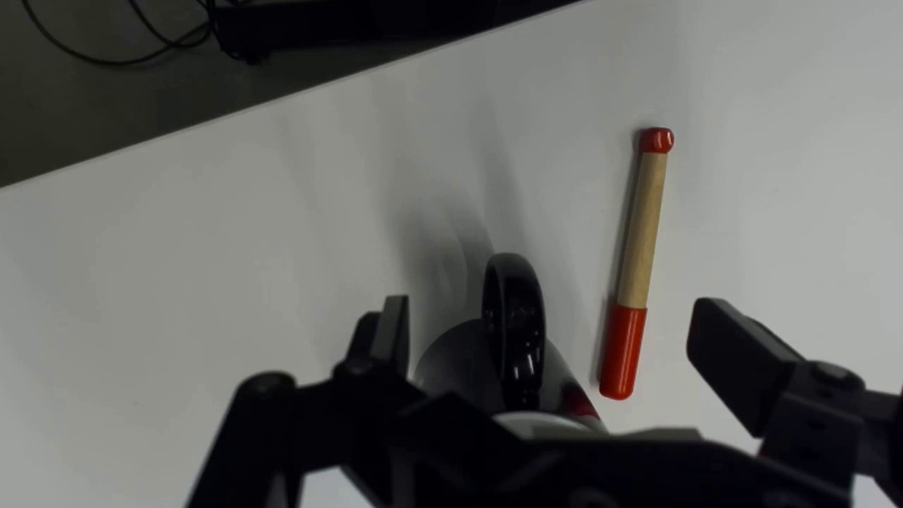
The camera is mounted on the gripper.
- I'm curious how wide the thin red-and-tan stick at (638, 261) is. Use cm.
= 1.7
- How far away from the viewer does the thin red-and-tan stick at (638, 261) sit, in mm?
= 263
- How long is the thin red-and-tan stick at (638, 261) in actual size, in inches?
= 5.5
